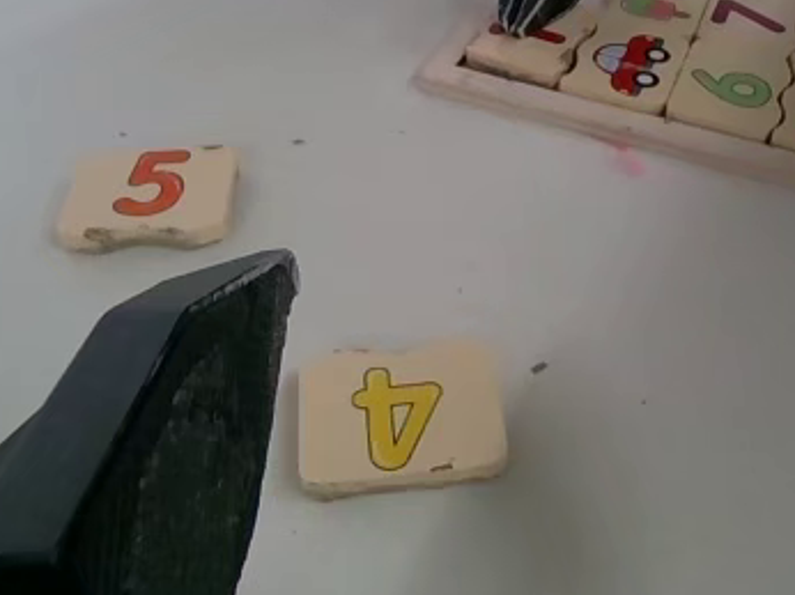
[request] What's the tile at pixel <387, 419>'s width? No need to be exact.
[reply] about 0.03 m
